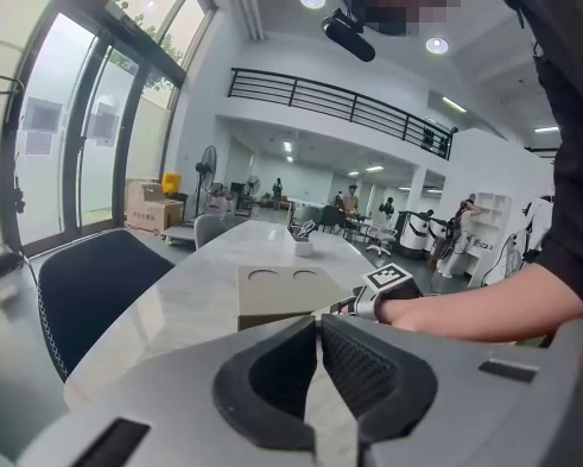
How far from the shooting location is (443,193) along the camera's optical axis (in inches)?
141.50

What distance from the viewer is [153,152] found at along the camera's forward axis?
250.7cm

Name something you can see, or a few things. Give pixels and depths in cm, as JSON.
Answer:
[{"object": "box", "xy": [287, 291], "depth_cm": 37.8}]

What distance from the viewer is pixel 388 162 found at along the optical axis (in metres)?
4.411

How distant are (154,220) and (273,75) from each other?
153.81 inches

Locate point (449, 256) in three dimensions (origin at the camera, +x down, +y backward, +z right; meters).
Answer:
(0.457, -2.563, 2.890)

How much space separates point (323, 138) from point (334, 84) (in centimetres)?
132.8

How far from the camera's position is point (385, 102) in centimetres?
331.0

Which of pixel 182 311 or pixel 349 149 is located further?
pixel 349 149

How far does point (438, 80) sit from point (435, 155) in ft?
7.600

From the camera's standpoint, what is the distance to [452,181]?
129.12 inches

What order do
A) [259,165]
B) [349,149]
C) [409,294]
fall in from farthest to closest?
[259,165], [349,149], [409,294]

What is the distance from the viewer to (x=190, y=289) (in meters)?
0.388

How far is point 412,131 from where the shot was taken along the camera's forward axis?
3.397 metres

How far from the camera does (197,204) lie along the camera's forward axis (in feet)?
9.408

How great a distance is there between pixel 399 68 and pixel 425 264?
4.947 m

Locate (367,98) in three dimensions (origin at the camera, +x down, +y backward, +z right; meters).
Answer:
(-3.153, -3.267, 1.693)

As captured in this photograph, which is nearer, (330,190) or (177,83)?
(177,83)
